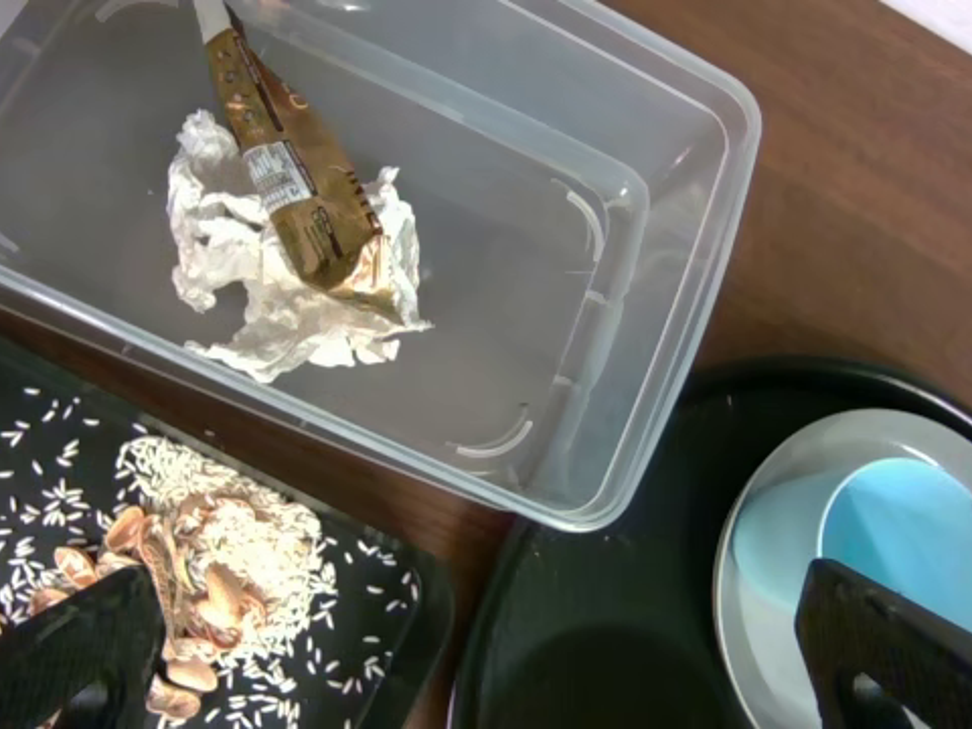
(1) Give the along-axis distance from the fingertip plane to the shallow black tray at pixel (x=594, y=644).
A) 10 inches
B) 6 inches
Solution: B
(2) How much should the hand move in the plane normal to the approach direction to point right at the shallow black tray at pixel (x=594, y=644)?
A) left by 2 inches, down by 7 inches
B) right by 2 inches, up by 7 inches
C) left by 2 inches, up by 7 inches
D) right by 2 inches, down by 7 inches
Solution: D
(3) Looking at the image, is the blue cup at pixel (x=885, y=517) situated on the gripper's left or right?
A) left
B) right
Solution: B
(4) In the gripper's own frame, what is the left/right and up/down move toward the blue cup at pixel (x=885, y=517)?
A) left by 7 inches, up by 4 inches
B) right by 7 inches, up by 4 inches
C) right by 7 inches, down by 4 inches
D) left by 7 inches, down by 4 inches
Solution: C
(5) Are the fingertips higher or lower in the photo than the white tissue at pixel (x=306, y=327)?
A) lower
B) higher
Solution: A
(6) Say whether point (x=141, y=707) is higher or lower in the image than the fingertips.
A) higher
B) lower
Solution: B
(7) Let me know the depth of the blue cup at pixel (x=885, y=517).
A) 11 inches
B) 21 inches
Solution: A
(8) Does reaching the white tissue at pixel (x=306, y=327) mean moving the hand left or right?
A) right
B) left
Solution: B
